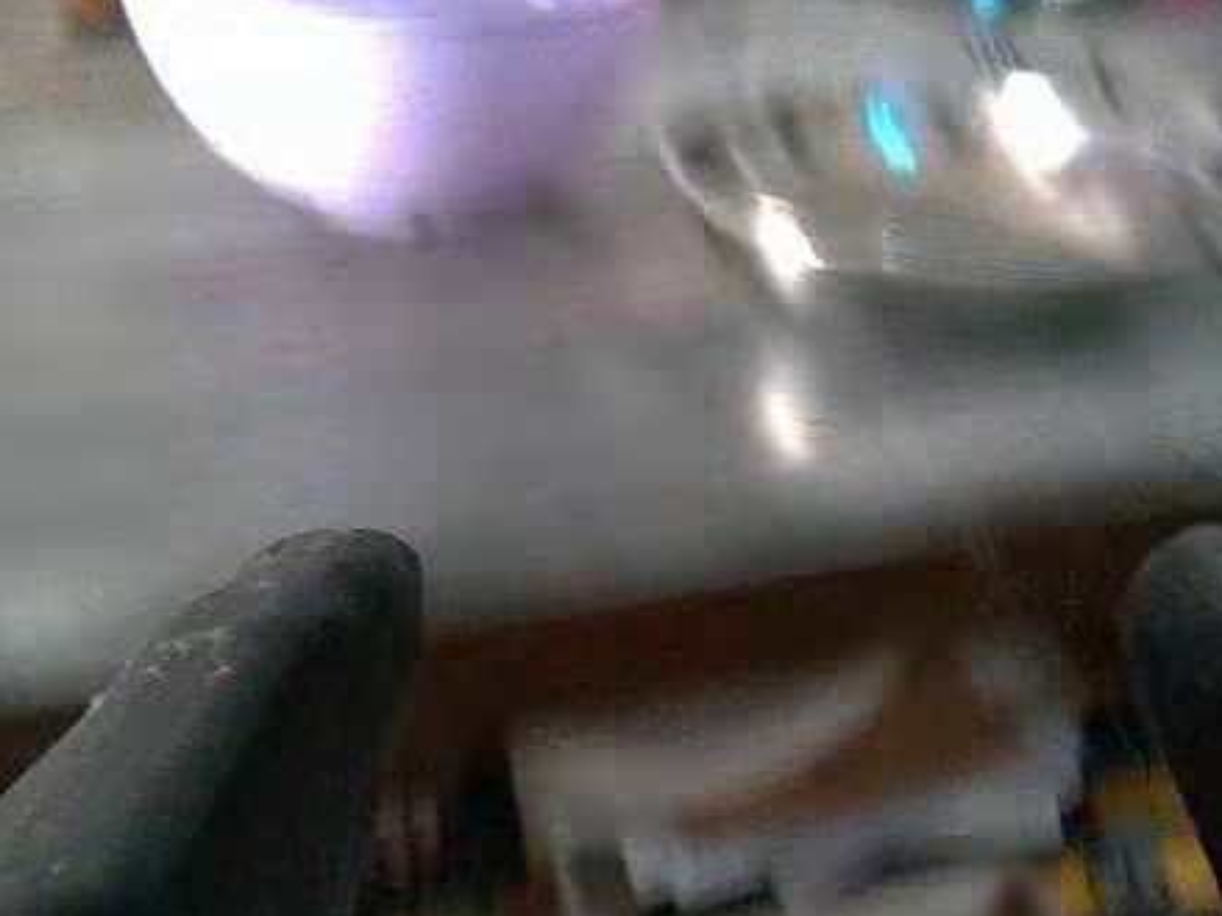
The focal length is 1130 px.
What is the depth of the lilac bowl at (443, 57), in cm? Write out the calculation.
Physical size ≈ 10.5 cm
Edge pixels: (170, 97), (650, 28)
Size in the image = √((650 − 170)² + (97 − 28)²) = 485 px
Distance from the camera = focal length × physical size / size in the image = 1130 × 10.5 / 485 = 24.5 cm
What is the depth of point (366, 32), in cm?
21.9
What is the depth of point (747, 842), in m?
0.658
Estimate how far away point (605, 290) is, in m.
0.247
